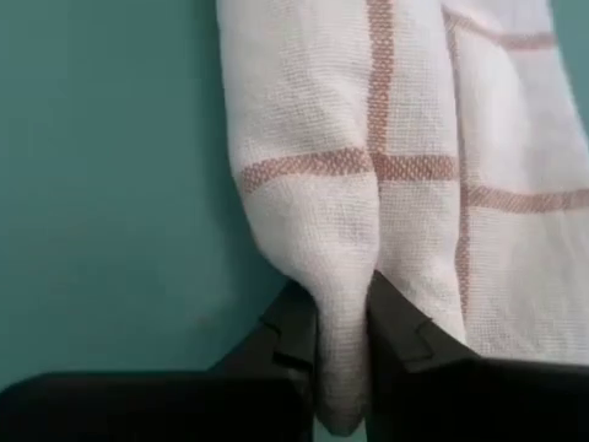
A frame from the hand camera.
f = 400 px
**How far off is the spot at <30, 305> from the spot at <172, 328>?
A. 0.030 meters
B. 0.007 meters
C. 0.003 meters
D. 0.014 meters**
A

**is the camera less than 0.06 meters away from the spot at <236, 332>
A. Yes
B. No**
B

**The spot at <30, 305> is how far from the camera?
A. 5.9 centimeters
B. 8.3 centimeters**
B

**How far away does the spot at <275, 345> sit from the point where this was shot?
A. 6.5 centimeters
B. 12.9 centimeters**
A

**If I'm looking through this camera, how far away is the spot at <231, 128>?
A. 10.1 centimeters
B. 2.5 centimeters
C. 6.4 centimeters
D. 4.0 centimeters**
A

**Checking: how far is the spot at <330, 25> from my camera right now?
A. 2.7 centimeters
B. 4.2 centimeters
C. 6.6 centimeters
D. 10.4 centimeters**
D

